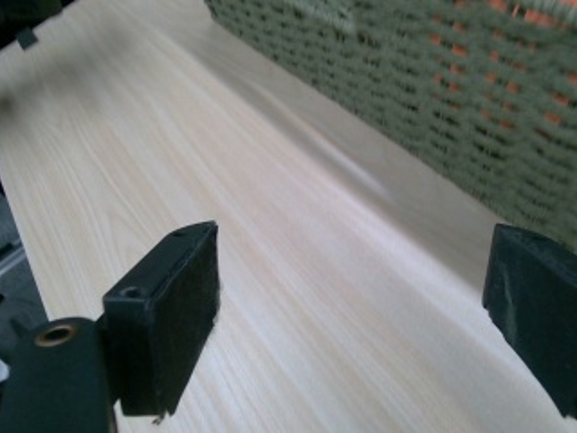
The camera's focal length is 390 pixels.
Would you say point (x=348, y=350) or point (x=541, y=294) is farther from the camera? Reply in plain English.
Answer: I'd go with point (x=348, y=350).
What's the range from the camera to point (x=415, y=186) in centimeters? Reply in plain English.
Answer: I'd say 23.3 cm.
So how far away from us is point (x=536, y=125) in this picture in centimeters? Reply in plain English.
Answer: It's about 14.6 cm away.
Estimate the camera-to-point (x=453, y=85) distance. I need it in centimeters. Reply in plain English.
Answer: 17.0 cm from the camera.
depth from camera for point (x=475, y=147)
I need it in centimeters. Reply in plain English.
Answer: Maybe 18.5 cm.
